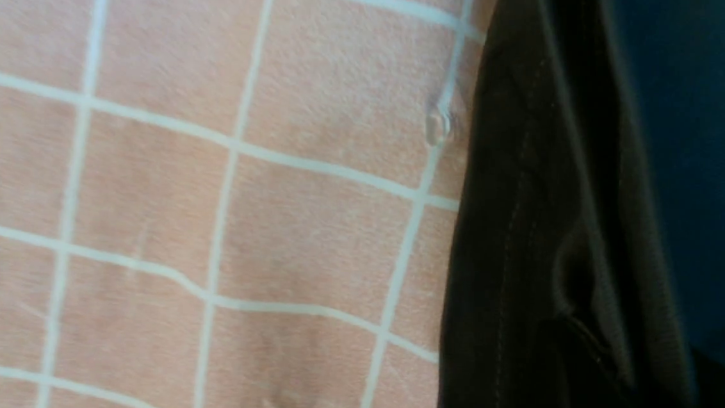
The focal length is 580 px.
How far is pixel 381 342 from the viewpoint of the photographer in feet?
0.52

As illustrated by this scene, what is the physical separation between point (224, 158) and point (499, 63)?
0.07m

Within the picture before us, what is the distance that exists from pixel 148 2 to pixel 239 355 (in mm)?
93

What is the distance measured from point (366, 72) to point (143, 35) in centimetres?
5.4

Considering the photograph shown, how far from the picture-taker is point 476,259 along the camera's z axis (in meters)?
0.15

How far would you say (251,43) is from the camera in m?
0.14

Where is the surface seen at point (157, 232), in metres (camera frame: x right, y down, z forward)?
(-0.054, 0.007, 0.152)

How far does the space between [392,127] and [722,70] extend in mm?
81

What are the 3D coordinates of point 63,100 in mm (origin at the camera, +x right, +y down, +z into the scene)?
(-74, -26, 146)

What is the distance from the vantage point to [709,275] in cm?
15.0

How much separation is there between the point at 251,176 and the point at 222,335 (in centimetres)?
4.5

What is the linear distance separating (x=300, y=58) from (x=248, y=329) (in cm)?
7.3

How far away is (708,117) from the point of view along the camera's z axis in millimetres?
143

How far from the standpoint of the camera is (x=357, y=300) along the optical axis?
0.512 ft

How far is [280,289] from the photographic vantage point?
0.509ft

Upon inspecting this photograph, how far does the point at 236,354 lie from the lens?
15.8 centimetres

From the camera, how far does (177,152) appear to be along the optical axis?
14.8 cm

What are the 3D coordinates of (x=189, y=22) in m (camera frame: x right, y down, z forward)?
(-0.041, -0.043, 0.141)
